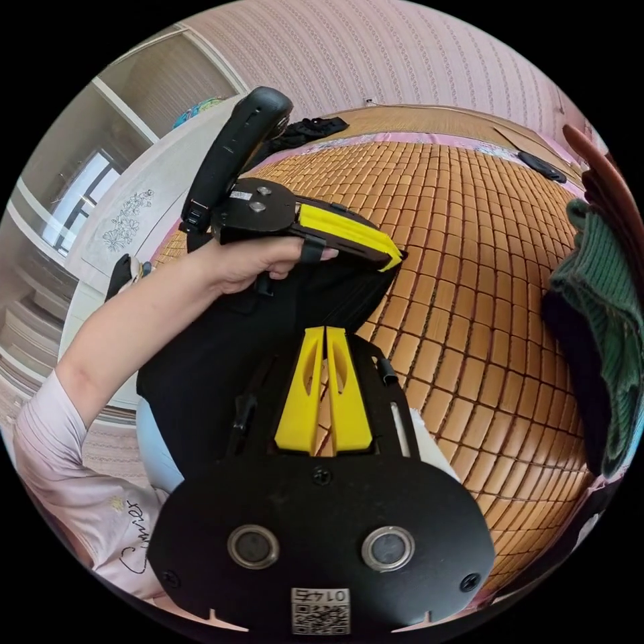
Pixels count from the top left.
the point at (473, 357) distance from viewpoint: 19 cm.
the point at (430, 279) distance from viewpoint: 24 cm.
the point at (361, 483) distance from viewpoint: 4 cm.
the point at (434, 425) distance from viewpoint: 18 cm.
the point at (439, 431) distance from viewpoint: 17 cm.
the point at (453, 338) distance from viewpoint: 20 cm.
